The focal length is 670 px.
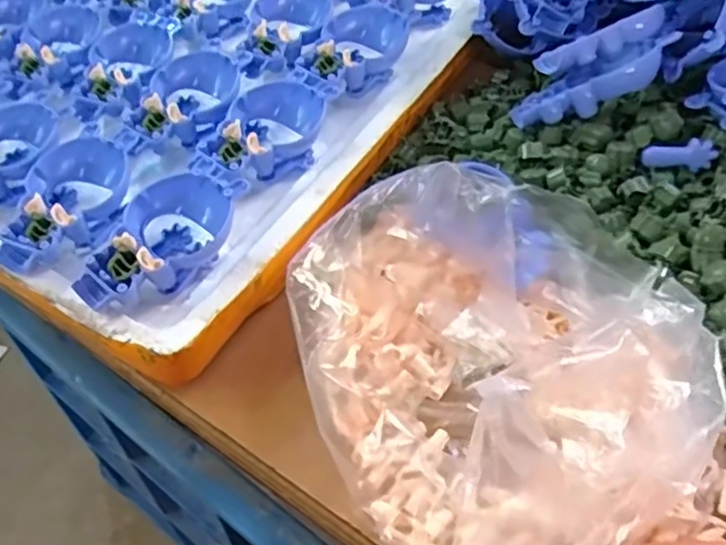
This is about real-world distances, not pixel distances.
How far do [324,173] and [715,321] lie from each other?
0.730ft

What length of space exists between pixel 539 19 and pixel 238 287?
29.5 centimetres

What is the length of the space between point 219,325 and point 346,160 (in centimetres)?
13.6

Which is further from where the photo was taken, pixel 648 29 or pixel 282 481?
pixel 648 29

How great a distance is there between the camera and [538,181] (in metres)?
0.432

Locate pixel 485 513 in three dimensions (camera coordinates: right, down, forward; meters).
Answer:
(0.053, 0.106, 0.309)

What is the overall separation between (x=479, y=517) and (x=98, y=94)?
35.3 cm

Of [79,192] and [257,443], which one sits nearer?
[257,443]

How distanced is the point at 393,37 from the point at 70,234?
257mm

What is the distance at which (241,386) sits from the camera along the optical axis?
0.358m

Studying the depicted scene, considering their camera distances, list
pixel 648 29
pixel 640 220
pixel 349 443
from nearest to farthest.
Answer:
pixel 349 443, pixel 640 220, pixel 648 29

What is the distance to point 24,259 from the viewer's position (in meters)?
0.350

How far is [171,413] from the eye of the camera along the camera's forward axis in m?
0.365

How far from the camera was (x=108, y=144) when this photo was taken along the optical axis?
0.393 metres

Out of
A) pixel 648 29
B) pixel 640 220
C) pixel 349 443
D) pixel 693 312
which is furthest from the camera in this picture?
pixel 648 29

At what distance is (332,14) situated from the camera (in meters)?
0.481

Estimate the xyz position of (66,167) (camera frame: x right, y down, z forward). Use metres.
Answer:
(-0.179, -0.063, 0.388)

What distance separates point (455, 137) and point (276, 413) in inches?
8.91

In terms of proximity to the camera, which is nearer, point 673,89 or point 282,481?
point 282,481

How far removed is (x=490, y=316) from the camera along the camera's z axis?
1.111 feet

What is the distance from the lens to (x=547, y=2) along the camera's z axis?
1.564 ft

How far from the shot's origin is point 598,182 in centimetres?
41.8

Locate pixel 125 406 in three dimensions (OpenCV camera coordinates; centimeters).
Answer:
(-13.9, 7.8, 38.4)
